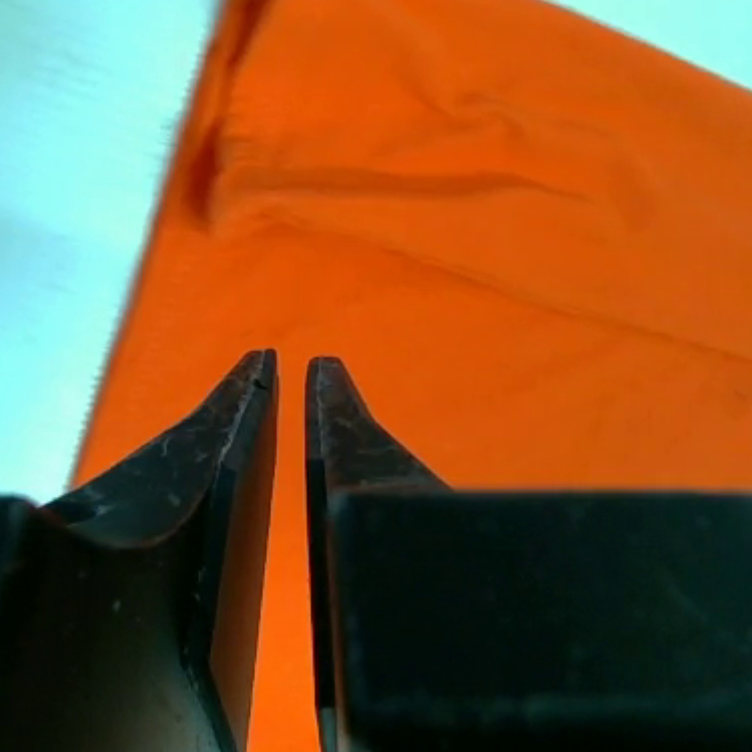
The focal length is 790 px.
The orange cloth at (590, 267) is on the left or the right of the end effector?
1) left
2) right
2) right

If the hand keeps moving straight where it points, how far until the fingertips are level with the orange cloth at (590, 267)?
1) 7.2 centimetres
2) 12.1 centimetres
2) 12.1 centimetres

